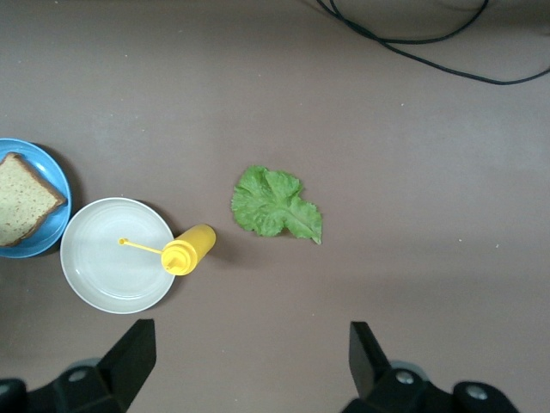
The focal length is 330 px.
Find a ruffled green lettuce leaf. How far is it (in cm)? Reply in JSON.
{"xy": [275, 205], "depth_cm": 55.0}
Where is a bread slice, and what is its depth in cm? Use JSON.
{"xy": [21, 198], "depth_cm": 54.1}
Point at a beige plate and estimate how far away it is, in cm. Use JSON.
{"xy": [117, 258], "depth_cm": 57.2}
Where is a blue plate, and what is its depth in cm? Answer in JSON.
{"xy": [43, 243], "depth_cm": 55.7}
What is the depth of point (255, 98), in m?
0.546
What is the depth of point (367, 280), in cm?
57.5
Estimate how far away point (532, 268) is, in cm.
56.9
